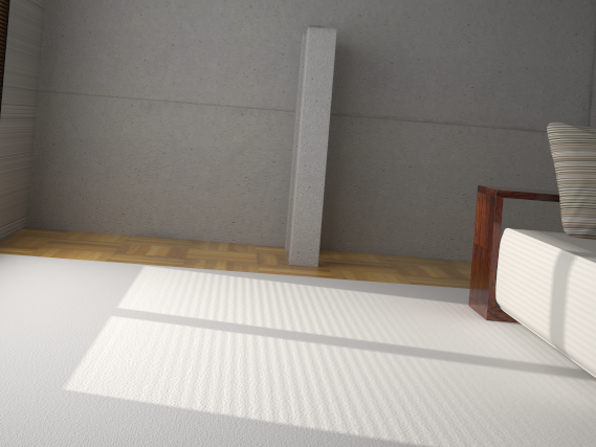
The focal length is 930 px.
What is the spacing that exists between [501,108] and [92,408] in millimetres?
5180

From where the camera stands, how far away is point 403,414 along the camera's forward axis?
11.1 ft

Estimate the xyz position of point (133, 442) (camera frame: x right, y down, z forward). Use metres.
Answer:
(-0.49, 0.65, 2.85)

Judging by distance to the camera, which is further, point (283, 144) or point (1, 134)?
point (283, 144)

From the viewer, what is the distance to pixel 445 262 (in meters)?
7.41

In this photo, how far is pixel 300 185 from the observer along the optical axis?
6.49 metres

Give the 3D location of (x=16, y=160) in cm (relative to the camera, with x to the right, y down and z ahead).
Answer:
(-208, -46, 677)

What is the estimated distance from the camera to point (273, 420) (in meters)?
3.17

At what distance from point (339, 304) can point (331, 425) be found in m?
2.14

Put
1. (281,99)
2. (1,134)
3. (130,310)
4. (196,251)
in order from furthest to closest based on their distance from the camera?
(281,99), (196,251), (1,134), (130,310)

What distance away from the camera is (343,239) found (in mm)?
7521

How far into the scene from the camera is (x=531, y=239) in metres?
4.65

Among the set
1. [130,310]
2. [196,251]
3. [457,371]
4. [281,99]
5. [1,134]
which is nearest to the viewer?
[457,371]

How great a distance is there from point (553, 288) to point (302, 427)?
163 centimetres

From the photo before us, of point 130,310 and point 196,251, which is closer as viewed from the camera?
point 130,310

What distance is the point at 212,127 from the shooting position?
24.1 feet

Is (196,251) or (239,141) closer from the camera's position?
(196,251)

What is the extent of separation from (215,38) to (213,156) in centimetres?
95

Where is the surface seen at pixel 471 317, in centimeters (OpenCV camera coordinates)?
(96, 51, 523)

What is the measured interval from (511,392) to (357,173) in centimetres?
385

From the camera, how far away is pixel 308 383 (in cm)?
364

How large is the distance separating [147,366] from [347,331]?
49.4 inches

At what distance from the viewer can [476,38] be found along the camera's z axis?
24.3 ft
